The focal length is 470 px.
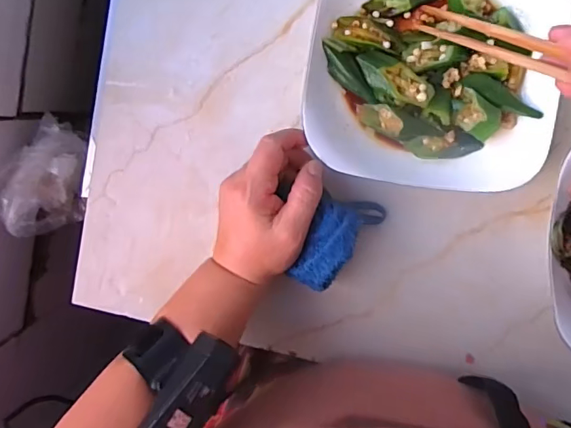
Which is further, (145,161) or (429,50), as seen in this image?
(145,161)

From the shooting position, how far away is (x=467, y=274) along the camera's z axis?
40.4 cm

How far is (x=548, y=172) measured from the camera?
1.221 ft

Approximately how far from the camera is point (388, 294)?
0.412 m

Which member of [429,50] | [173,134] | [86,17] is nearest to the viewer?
[429,50]

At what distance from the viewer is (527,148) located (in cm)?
35.0

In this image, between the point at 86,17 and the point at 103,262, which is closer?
the point at 103,262

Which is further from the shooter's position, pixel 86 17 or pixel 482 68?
pixel 86 17

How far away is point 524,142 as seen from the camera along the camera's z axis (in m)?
0.352

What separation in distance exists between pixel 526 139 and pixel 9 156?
44.0cm

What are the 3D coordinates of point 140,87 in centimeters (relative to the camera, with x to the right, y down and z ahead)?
(-12.4, -10.9, 39.1)

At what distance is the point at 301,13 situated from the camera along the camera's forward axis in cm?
37.1

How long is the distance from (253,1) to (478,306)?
1.024 ft

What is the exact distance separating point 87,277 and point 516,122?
38.4cm

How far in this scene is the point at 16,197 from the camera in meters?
0.401

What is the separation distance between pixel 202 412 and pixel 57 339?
1.281 feet

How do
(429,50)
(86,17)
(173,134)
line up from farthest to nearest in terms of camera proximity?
1. (86,17)
2. (173,134)
3. (429,50)

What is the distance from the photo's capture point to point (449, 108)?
35.0 cm

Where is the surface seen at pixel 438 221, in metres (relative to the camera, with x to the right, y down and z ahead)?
(0.125, 0.004, 0.397)

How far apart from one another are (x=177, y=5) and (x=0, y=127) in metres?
0.193

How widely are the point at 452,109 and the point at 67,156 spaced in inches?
13.41

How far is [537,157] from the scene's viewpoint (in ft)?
1.132

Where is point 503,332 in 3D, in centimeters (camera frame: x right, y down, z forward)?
(17.7, 9.4, 40.8)
